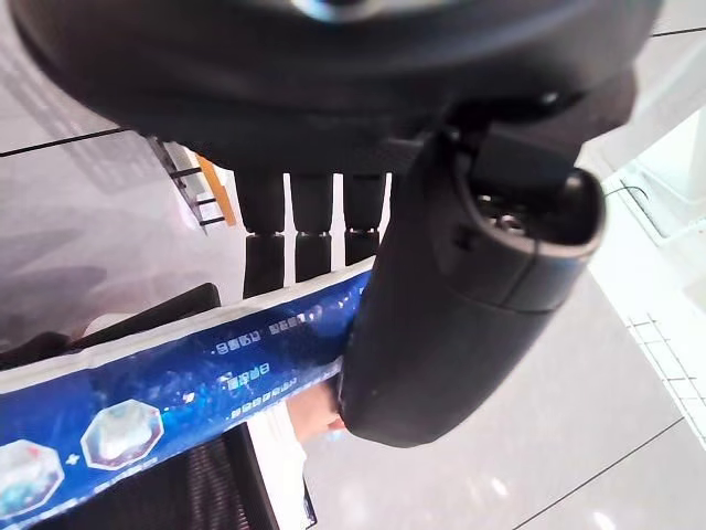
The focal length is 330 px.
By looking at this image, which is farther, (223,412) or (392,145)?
(223,412)

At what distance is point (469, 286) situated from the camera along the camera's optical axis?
0.06 metres

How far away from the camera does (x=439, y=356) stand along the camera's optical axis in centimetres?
6.9

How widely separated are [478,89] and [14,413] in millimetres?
99

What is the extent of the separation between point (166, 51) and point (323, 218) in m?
0.10

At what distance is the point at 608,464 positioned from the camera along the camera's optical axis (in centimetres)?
115.8

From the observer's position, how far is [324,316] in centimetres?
10.7

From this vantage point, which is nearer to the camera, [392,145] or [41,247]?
[392,145]

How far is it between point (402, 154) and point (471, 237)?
2.7cm

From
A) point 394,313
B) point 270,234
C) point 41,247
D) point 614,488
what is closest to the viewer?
point 394,313

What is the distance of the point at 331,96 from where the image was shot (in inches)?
1.87

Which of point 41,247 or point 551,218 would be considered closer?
point 551,218

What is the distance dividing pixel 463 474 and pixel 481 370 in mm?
1242

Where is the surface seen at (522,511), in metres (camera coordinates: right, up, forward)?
(0.558, -0.778, 1.099)

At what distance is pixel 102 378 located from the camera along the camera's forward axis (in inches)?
2.86

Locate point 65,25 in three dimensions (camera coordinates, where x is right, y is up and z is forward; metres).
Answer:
(-0.039, 0.034, 0.045)

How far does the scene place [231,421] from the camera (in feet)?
0.30

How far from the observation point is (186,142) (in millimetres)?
62

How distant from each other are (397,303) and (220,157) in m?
0.05

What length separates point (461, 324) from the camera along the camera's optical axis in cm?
6.2

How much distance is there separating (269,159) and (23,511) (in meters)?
0.08

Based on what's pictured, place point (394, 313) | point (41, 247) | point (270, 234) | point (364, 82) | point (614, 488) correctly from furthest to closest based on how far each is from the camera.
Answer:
1. point (614, 488)
2. point (41, 247)
3. point (270, 234)
4. point (394, 313)
5. point (364, 82)

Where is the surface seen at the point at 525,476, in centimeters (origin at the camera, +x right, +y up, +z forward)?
(57.6, -67.1, 111.6)
